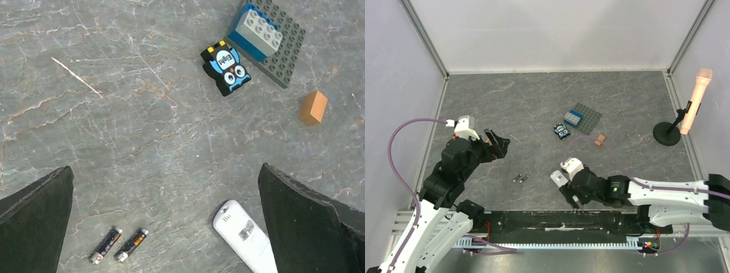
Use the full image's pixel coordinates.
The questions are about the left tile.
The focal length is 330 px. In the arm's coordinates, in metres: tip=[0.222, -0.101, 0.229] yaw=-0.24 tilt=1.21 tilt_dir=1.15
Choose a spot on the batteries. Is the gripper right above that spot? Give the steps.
Batteries: pixel (132, 245)
Spot straight below the gripper: (74, 207)
Offset right in the image ≈ 0.063 m
Offset up in the image ≈ -0.037 m
Image right, in the arm's axes = (cos(yaw), sin(yaw)) = (cos(-0.24), sin(-0.24)) = (0.971, -0.238)
Image up, in the arm's axes = (-sin(yaw), cos(yaw)) = (0.238, 0.971)
Move = offset right * image right + offset up * image up = 0.063 * (0.971, -0.238) + (-0.037) * (0.238, 0.971) = (0.052, -0.051) m
Goal = tip + move = (0.222, -0.101) + (0.052, -0.051) = (0.274, -0.152) m
Distance to move = sqrt(0.052^2 + (-0.051)^2) = 0.073 m
Lined up (within 0.02 m)? 0.073 >= 0.02, so no
